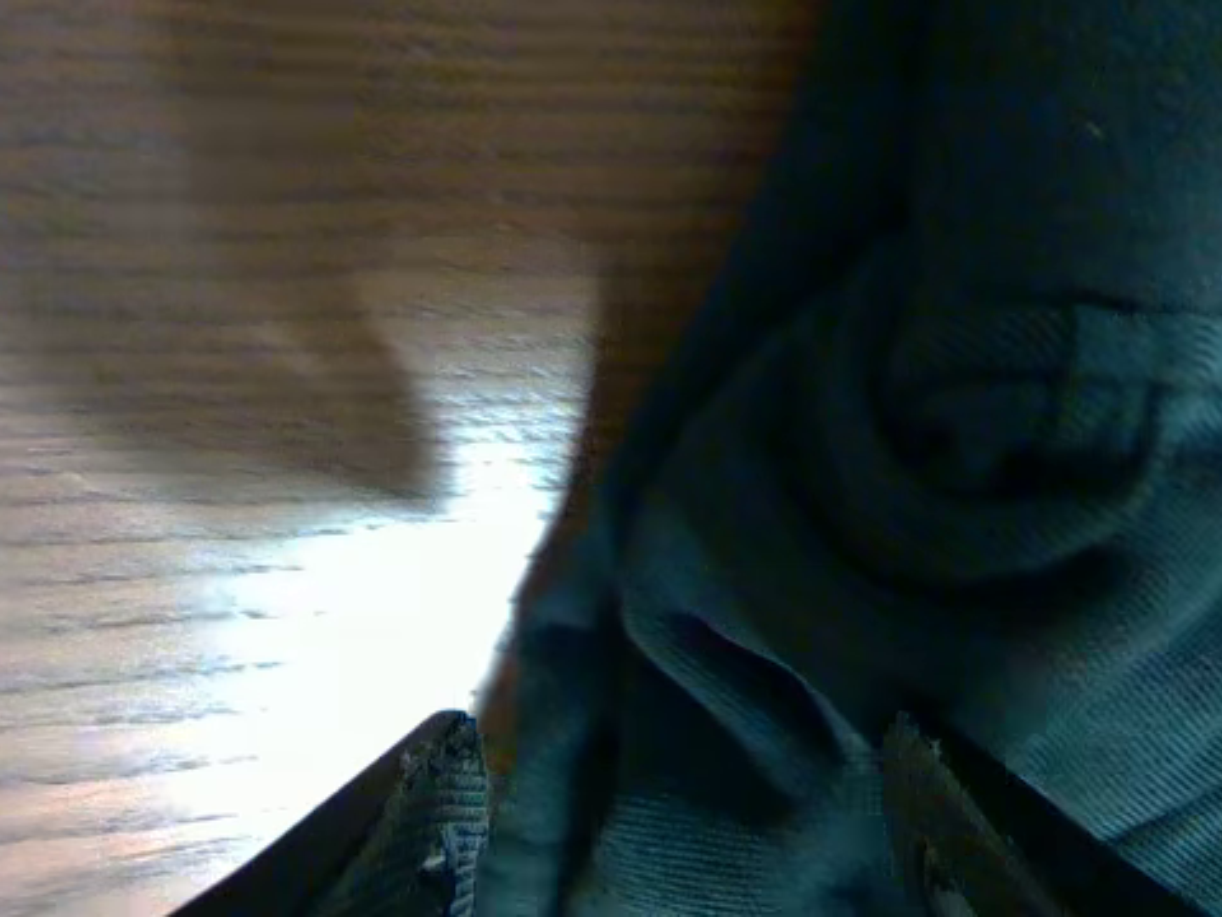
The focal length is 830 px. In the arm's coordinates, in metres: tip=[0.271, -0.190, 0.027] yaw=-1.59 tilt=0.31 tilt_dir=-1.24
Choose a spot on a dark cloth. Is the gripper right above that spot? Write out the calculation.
Dark cloth: at (1050, 482)
Going straight down, the gripper lands at: (622, 620)
Gap right in the picture ≈ 0.055 m
Gap up in the picture ≈ 0.024 m
Picture right, in the arm's axes = (cos(yaw), sin(yaw)) = (cos(-1.59), sin(-1.59)) = (-0.019, -1.000)
Picture up, in the arm's axes = (-sin(yaw), cos(yaw)) = (1.000, -0.019)
Move = gap right × picture right + gap up × picture up = 0.055 × (-0.019, -1.000) + 0.024 × (1.000, -0.019) = (0.023, -0.055) m
New position = tip + move = (0.271, -0.190) + (0.023, -0.055) = (0.294, -0.245) m
Distance to move = √(0.023² + (-0.055)²) = 0.060 m
Lined up (within 0.02 m)? 0.060 ≥ 0.02, so no
